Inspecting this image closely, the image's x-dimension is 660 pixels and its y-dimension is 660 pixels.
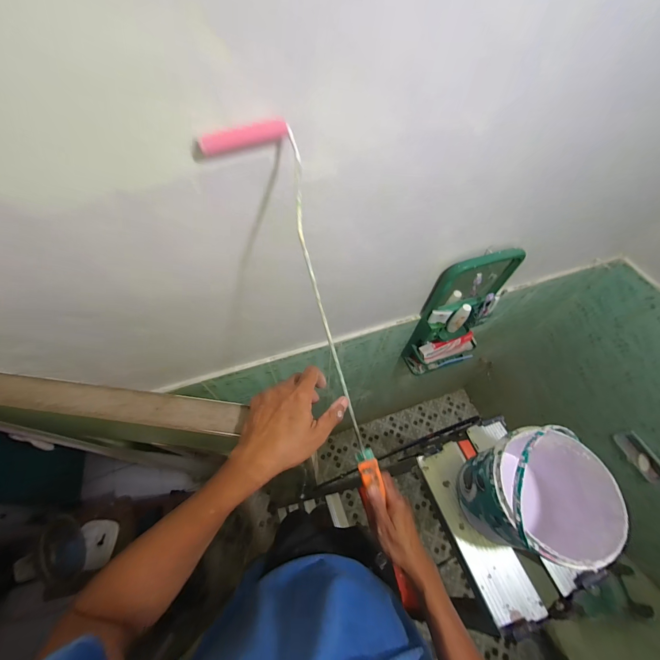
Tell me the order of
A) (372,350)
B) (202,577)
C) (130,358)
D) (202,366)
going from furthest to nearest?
(202,577), (372,350), (202,366), (130,358)

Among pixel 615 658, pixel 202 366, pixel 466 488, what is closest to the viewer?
pixel 466 488

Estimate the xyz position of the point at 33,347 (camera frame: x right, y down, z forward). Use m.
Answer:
(-0.605, 0.037, 0.598)

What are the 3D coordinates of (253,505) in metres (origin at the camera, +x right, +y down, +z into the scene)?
(-0.541, 1.243, 2.078)

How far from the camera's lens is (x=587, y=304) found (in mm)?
1445

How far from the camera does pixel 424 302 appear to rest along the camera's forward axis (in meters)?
0.946

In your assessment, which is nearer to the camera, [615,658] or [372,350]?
[372,350]

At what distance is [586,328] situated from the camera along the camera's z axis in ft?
4.842

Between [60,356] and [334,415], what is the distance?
0.674m

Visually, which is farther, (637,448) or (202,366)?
(637,448)

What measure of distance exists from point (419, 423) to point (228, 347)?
205.8 centimetres

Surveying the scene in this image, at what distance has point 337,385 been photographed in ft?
4.466

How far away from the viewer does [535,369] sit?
177.6cm

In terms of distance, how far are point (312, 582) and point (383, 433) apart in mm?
2072

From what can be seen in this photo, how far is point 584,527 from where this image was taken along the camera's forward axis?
452 mm

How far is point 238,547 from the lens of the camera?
191.5cm

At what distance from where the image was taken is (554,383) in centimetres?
170.1

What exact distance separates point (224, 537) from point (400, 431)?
4.742 ft

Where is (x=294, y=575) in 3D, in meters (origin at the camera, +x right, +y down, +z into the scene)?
(-0.050, 0.352, 0.419)

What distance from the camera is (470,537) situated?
513mm

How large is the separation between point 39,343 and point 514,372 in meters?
2.219

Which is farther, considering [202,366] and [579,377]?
[579,377]

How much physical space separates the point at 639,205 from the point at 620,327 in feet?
1.773
